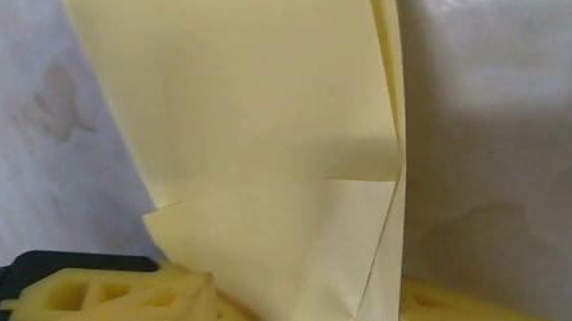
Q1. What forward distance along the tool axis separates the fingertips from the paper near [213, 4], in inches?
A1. 1.6 in in the pointing direction.

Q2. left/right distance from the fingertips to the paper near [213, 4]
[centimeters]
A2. Just about 1.7 cm to the left.

